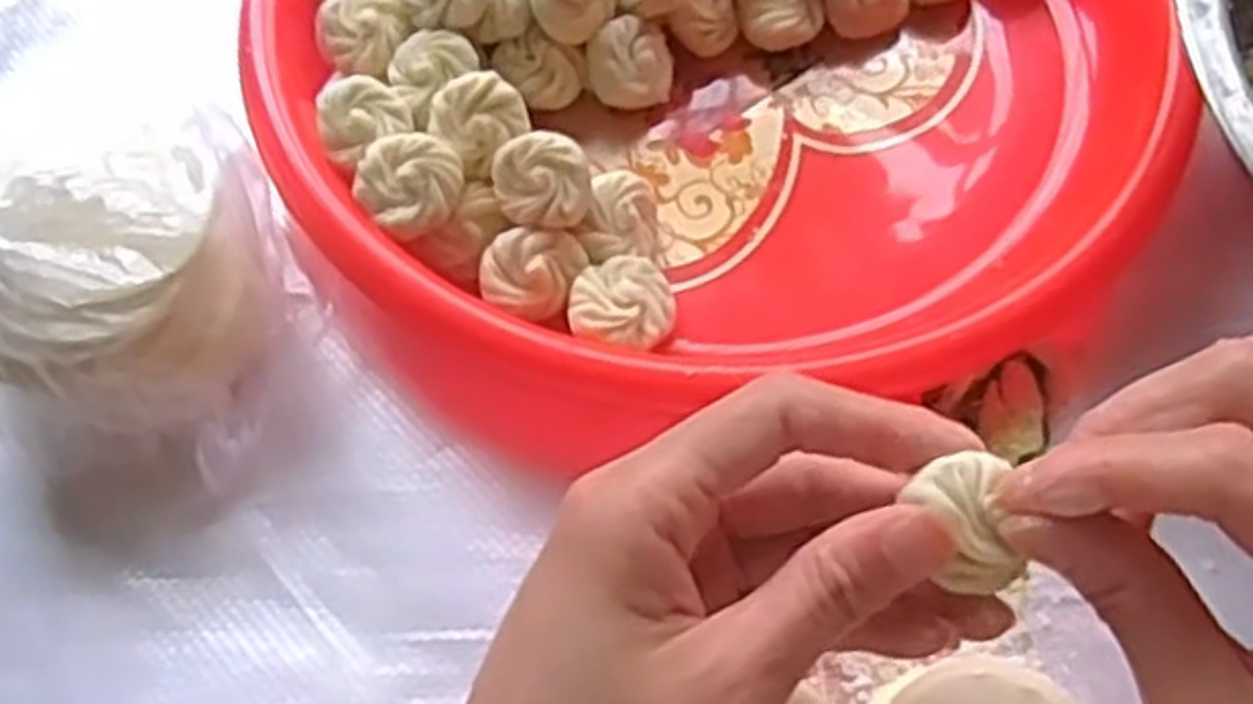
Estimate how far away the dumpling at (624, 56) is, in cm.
40.8
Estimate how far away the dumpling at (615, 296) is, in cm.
36.8
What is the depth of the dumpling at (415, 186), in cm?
36.6
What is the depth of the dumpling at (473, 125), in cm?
37.5
